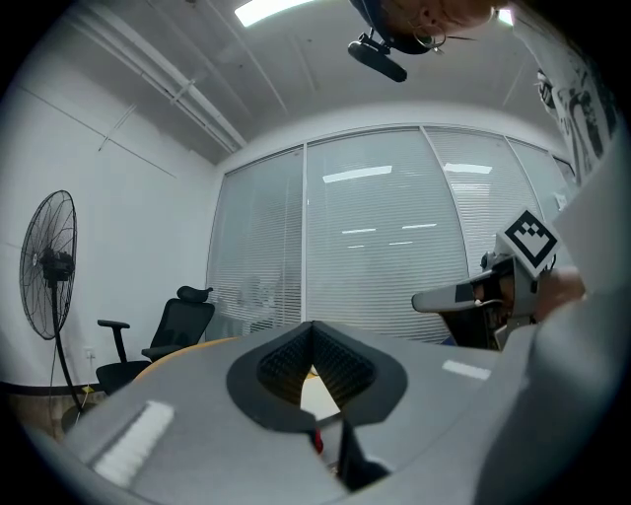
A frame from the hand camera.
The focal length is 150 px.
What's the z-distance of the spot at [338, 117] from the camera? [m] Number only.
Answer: 1.224
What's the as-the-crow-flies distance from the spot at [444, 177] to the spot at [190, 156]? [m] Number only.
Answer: 2.581
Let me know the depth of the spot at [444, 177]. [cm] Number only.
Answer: 83.0
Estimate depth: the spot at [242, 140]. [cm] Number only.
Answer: 150.6
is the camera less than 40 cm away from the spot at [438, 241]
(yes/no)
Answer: no
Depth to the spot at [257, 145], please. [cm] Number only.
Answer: 149.4
